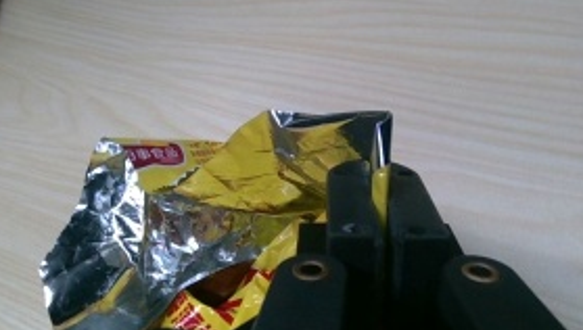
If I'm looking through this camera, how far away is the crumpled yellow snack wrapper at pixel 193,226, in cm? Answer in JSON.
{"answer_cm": 12.9}
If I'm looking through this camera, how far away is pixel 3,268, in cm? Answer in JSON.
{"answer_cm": 22.4}
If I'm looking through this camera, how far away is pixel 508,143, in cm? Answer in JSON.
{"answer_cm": 19.9}
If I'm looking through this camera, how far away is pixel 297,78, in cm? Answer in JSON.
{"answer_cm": 24.8}
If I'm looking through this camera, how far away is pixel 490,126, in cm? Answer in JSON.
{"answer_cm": 20.6}
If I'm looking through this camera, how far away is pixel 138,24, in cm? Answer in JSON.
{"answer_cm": 30.6}
